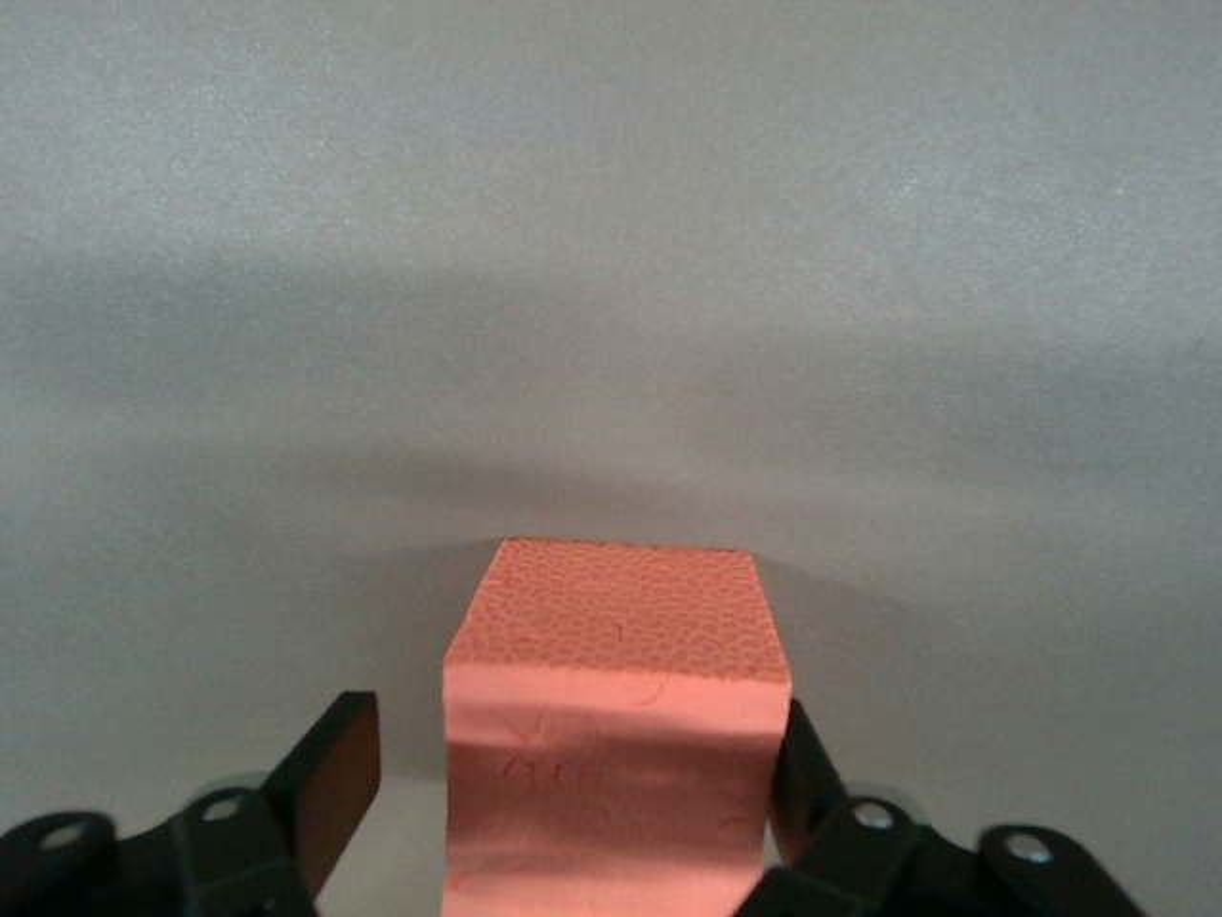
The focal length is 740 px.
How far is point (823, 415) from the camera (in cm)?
16.6
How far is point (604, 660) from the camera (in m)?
0.125
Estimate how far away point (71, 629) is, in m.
0.189
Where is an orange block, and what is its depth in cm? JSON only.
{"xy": [617, 679], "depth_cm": 12.2}
